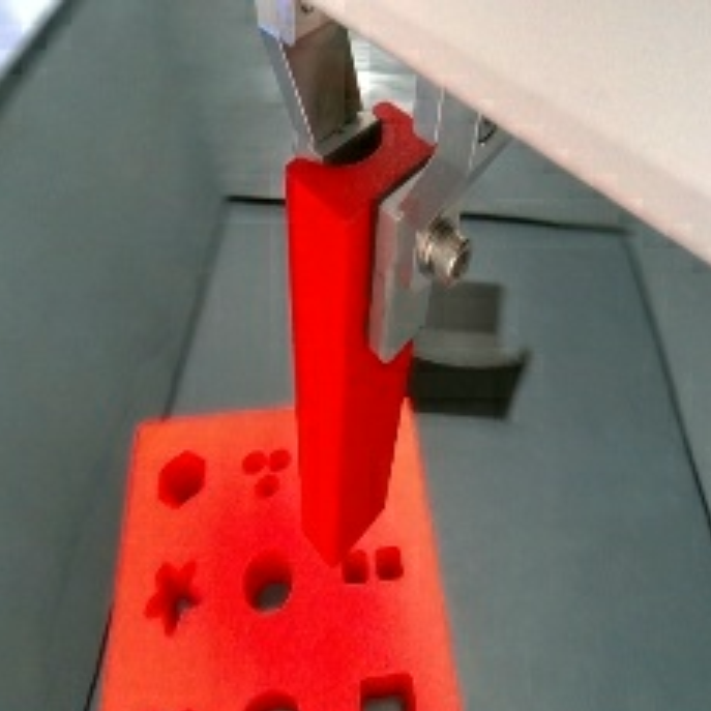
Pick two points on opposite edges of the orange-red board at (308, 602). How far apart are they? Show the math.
Real size ≈ 22.9 cm
Opposite edges: (116, 602), (442, 602)
Apparent size = 442 - 116 = 326 px
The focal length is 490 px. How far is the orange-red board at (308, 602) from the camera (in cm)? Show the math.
Depth = focal length * real size / apparent size = 490 * 22.9 / 326 = 34.4 cm
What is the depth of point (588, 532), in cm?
41.8
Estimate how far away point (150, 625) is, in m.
0.332
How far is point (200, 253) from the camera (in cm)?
54.8
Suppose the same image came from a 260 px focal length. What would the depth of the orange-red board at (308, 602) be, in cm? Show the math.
Depth = focal length * real size / apparent size = 260 * 22.9 / 326 = 18.3 cm
